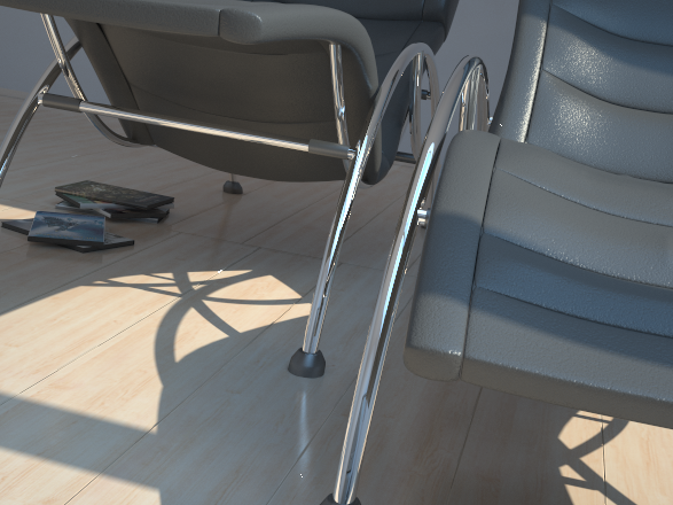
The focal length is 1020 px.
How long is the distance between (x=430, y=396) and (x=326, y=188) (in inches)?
90.2

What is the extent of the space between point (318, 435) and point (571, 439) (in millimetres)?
491

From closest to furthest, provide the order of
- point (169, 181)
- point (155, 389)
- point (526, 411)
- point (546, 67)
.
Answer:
1. point (155, 389)
2. point (526, 411)
3. point (546, 67)
4. point (169, 181)

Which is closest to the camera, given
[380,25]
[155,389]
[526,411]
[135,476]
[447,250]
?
[447,250]

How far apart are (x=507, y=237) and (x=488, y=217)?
0.04 meters

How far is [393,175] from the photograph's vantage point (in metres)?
4.88

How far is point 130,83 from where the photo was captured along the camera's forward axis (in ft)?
8.34

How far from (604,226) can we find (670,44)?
1.19 metres

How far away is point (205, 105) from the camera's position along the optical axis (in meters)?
2.46

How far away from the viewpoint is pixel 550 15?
245 centimetres

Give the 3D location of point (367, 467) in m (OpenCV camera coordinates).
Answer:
(0.05, 0.35, 1.66)

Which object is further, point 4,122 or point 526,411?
point 4,122

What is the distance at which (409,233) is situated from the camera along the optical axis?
5.09ft

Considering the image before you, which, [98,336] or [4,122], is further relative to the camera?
[4,122]

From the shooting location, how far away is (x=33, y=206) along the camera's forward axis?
125 inches

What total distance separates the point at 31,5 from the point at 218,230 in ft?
5.13

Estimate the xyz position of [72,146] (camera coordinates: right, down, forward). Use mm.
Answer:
(-1106, -447, 4371)

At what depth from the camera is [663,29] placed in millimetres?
2452

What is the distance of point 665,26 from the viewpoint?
245cm

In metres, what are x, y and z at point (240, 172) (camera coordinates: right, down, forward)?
(-0.25, -0.21, 2.71)

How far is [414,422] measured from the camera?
1.87 m

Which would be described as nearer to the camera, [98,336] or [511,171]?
[511,171]

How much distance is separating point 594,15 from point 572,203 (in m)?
1.14
